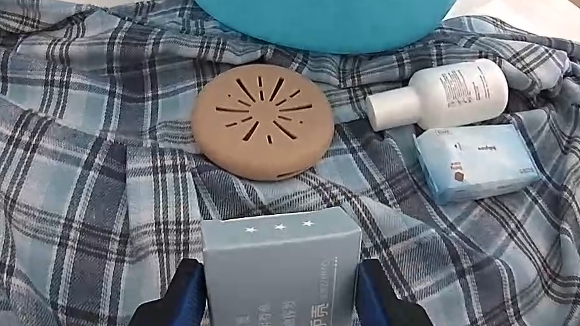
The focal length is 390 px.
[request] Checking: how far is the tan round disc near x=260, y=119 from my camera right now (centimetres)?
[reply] 21.6 centimetres.
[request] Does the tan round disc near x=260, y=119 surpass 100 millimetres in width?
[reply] Nope.
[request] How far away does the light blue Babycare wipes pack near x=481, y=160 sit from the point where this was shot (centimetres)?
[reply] 20.8 centimetres.
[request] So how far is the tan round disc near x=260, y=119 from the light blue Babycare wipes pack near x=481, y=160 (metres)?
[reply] 0.130 metres.
